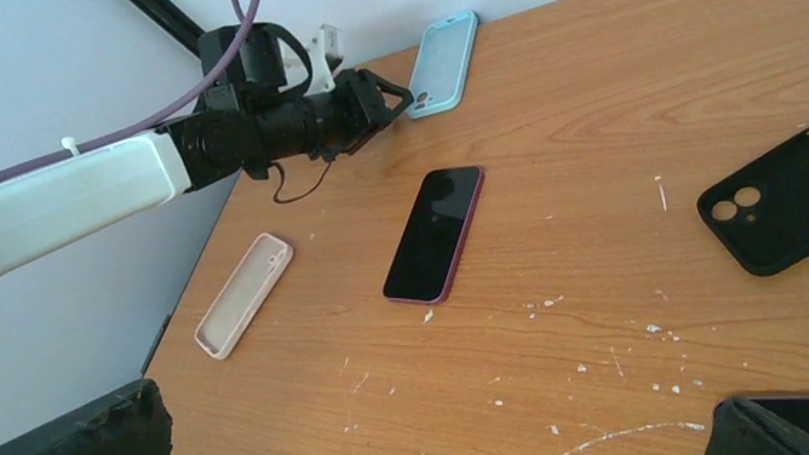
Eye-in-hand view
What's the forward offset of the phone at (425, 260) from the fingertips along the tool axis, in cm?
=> The along-axis distance from the fingertips to the phone at (425, 260) works out to 37.7 cm.
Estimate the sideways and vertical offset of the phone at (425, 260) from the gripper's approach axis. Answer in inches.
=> To line the gripper up with the phone at (425, 260) in its own frame, it should move 0.5 in left and 8.0 in down.
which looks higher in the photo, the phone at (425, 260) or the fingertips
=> In the photo, the phone at (425, 260) appears higher than the fingertips.
